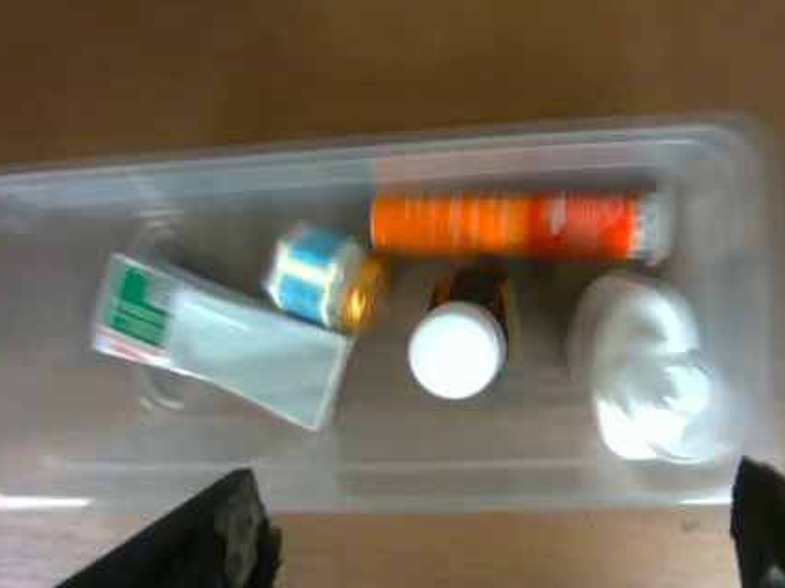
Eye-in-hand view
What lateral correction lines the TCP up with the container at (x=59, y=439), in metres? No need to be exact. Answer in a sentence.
For the fingers to line up with the container at (x=59, y=439), the hand should shift 0.24m to the left.

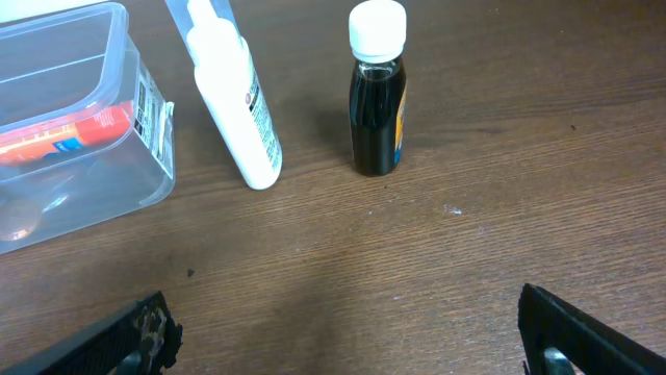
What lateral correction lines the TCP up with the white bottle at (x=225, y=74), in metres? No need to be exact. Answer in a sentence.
For the fingers to line up with the white bottle at (x=225, y=74), the hand should shift 0.06m to the left.

